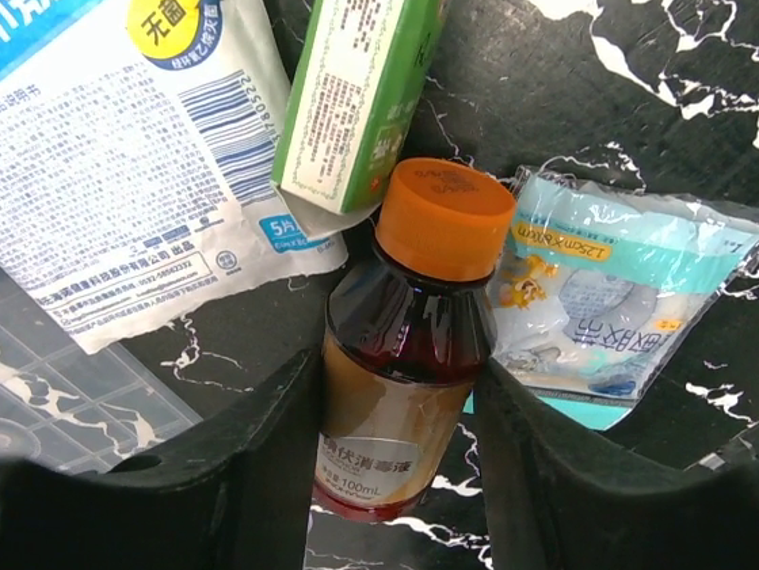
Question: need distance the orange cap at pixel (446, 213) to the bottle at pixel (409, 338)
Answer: 0.030 m

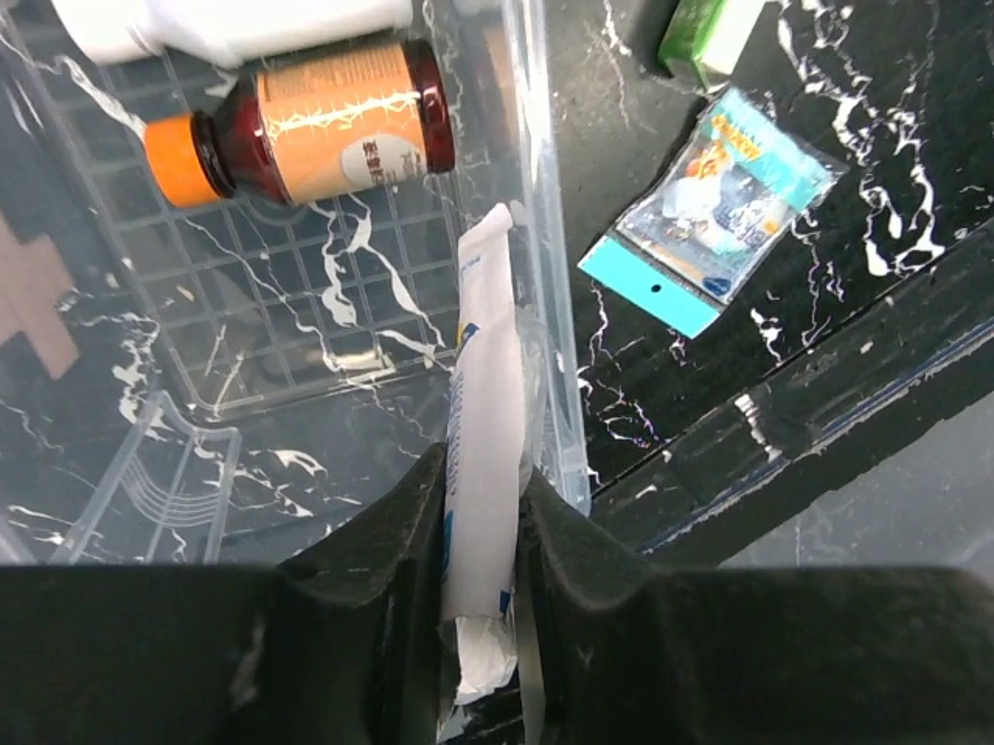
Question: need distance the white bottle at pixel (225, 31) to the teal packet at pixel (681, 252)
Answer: 0.200 m

